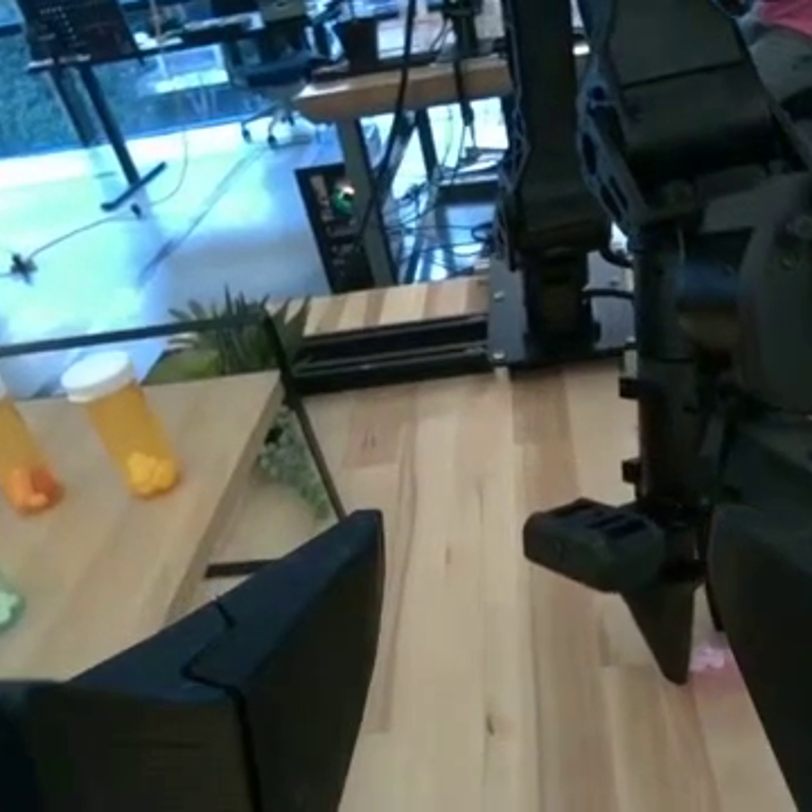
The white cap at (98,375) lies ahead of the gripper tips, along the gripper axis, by 0.173 m.
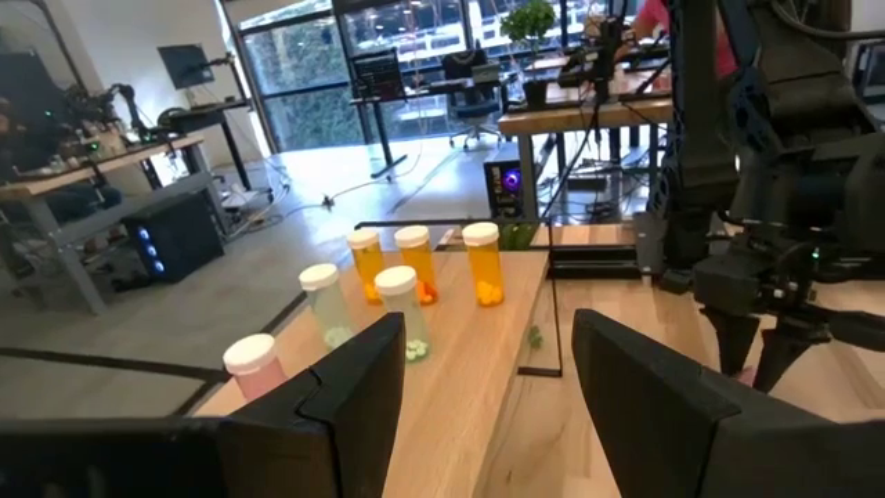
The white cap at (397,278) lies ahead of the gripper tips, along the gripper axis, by 0.163 m.
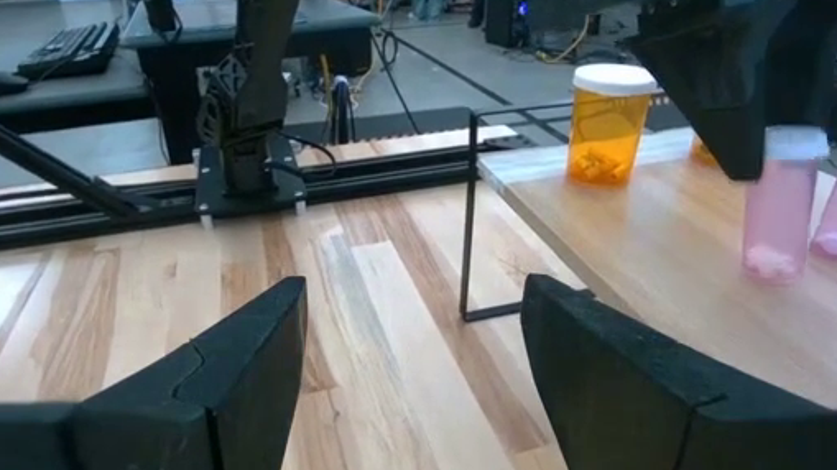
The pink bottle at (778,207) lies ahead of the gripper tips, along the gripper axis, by 0.116 m.
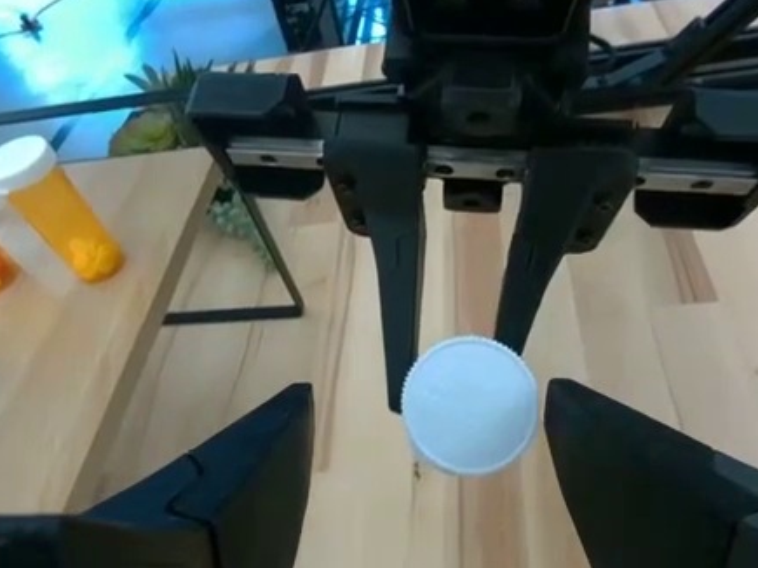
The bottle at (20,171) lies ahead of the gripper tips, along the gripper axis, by 0.113 m.
